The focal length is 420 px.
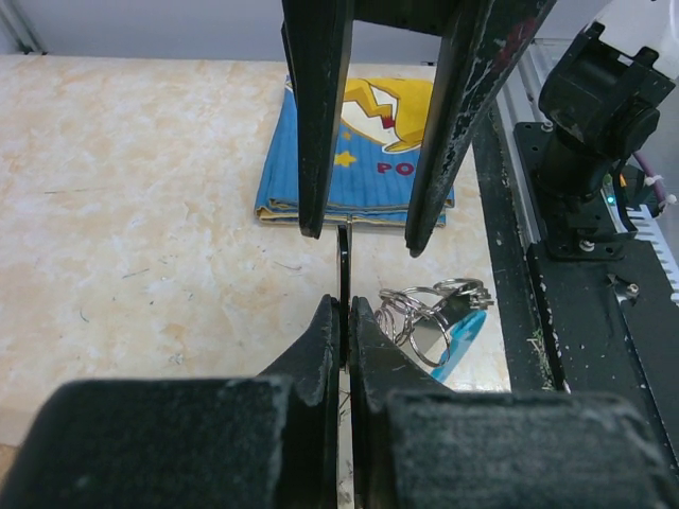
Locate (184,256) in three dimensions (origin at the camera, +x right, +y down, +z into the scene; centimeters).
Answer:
(-15.3, 0.1, 39.4)

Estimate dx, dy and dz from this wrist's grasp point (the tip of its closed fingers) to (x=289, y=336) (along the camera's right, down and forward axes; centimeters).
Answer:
(-4.7, 4.9, 19.6)

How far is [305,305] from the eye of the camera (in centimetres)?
36.2

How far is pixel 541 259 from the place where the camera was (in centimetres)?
38.5

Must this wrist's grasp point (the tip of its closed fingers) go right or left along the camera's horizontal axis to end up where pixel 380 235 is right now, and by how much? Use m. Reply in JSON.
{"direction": "right", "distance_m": 0.034}

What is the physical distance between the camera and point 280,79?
0.568 m

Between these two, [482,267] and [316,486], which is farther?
[482,267]

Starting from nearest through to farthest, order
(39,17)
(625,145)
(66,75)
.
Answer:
(625,145) → (66,75) → (39,17)

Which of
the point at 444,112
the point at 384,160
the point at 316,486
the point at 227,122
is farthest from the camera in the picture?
the point at 227,122

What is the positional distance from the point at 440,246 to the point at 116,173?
365 mm

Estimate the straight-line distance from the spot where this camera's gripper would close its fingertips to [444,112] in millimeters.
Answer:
77

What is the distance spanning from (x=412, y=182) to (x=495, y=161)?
0.447ft

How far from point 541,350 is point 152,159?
0.452 metres

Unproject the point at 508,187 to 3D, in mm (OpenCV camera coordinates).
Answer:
(185, -77, 466)

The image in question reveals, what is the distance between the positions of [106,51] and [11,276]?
0.470 metres

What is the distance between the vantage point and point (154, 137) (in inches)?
19.62

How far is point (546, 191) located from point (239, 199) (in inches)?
12.51

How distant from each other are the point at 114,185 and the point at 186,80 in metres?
0.206

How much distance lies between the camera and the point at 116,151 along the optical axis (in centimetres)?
48.4

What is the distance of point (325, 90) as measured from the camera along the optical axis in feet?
0.314

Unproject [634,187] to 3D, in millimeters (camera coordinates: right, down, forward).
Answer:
(311, -73, 440)

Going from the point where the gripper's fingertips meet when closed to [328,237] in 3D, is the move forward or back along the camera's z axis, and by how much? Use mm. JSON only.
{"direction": "forward", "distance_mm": 257}

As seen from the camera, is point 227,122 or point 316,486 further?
point 227,122

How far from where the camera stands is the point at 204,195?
44.0 cm

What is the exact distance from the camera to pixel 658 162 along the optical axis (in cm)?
46.0

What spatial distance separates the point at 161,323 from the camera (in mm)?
353
